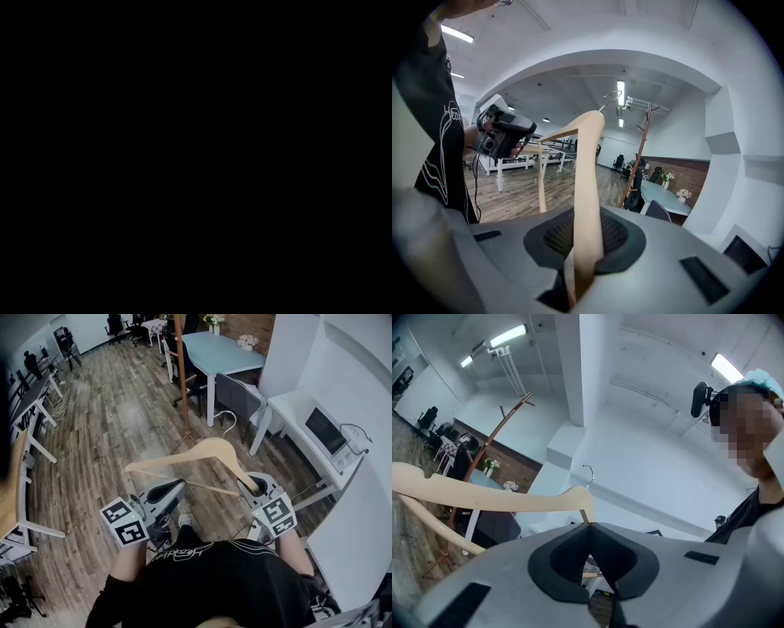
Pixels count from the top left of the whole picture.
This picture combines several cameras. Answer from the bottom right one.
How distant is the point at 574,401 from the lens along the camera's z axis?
3.730 feet

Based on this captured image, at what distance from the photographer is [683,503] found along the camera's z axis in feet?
4.319

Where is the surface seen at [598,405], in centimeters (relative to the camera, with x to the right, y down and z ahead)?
(17.5, -110.0, 163.7)

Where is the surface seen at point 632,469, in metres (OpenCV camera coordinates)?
(0.656, -0.021, 1.494)

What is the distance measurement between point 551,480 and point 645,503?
52.15 inches

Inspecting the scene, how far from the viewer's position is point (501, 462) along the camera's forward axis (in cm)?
167.8

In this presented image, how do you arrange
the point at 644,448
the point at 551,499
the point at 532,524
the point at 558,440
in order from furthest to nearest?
1. the point at 644,448
2. the point at 558,440
3. the point at 532,524
4. the point at 551,499

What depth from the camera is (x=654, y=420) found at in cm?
182.9

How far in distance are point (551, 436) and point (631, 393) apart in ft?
5.301

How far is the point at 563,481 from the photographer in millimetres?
1399

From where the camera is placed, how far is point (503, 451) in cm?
175.3

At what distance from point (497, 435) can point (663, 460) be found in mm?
3234

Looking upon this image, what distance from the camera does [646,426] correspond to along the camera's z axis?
1.778 m

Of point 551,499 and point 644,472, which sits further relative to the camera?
point 644,472

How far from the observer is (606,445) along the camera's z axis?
1.621 meters

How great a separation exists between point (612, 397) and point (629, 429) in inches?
29.42

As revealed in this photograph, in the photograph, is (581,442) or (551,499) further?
(581,442)

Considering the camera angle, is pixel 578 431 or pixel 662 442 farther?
pixel 662 442

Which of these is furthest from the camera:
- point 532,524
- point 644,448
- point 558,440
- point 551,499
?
point 644,448

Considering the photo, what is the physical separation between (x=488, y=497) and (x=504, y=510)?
0.059 ft

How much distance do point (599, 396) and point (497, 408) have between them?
2740 millimetres

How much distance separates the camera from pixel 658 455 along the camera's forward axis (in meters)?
1.581

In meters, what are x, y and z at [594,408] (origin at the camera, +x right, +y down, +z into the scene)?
(0.095, -0.976, 1.512)
